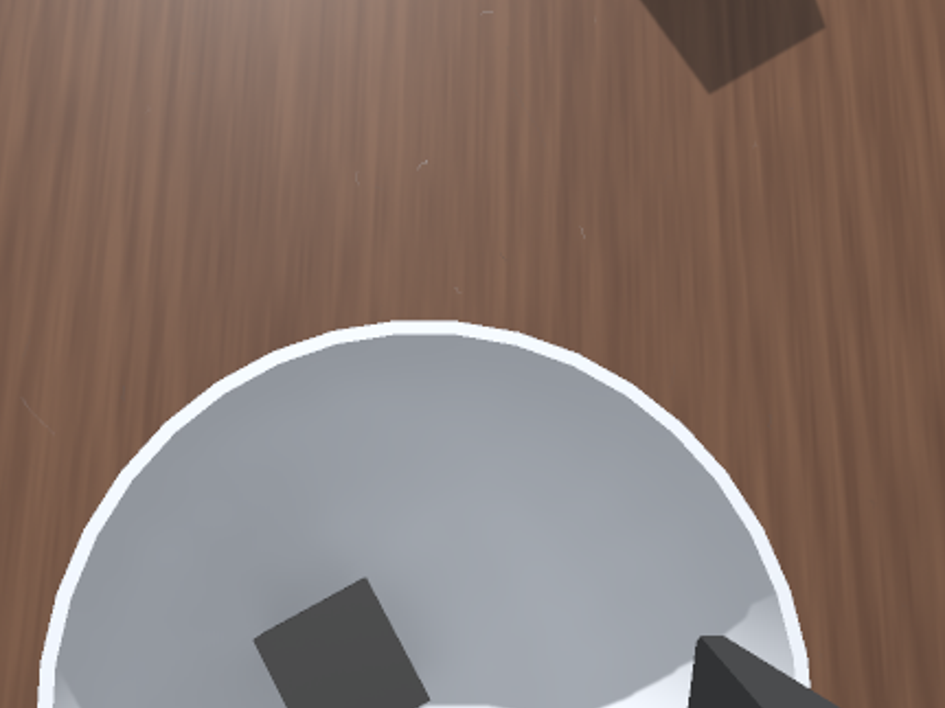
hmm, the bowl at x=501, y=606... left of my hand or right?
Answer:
right
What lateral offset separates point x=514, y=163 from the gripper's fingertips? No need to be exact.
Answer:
5 cm to the right
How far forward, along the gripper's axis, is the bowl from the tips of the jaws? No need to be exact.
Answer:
9 cm
